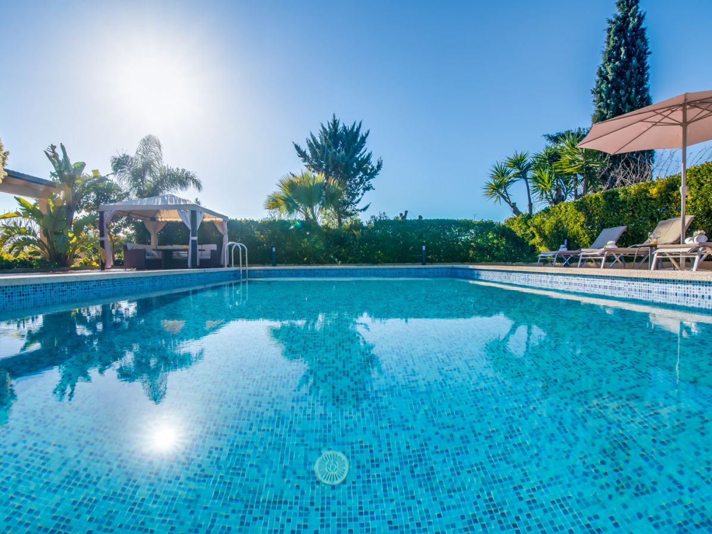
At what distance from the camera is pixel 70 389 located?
206 cm

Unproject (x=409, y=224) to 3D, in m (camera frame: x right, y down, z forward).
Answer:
(2.06, -1.65, 13.32)

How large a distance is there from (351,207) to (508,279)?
730 inches

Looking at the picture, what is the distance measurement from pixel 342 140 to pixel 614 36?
1551cm

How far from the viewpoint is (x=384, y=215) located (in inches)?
559

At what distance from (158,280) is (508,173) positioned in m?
14.6

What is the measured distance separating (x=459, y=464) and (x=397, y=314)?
3044 mm

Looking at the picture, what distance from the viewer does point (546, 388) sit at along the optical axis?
6.81 feet

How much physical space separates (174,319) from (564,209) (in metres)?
11.3

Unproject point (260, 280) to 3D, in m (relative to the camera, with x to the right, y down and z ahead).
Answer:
(-2.71, 0.38, 9.73)

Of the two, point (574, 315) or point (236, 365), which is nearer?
point (236, 365)

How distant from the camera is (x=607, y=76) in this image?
16322 millimetres

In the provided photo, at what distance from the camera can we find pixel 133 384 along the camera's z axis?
2.16m

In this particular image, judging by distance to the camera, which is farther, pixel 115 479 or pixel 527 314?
pixel 527 314

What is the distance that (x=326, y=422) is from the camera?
1.75 m

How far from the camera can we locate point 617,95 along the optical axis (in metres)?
16.2

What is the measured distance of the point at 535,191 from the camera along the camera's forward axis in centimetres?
1516

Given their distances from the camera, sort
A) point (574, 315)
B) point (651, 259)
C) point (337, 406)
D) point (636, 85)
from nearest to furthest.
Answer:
1. point (337, 406)
2. point (574, 315)
3. point (651, 259)
4. point (636, 85)

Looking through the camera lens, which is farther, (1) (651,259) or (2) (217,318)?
(1) (651,259)

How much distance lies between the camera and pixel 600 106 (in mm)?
16540

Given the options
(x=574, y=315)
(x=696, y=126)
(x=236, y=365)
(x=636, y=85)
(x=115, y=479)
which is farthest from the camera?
(x=636, y=85)

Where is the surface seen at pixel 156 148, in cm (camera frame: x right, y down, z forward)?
(-1031, -611, 1763)

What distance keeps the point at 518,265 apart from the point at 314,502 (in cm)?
1068
